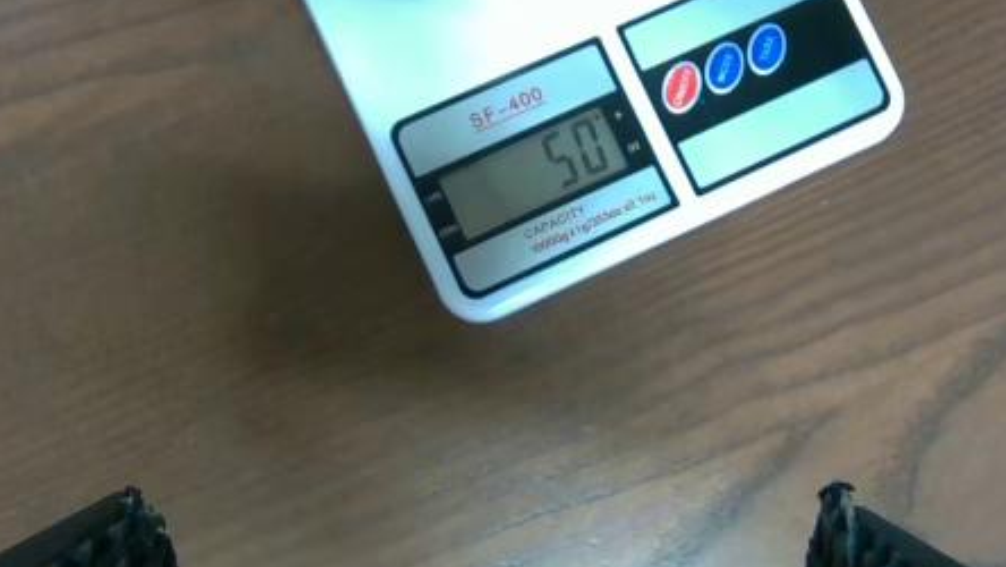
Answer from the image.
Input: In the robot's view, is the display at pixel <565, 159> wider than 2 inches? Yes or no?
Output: no
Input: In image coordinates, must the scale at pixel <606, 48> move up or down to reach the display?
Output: down
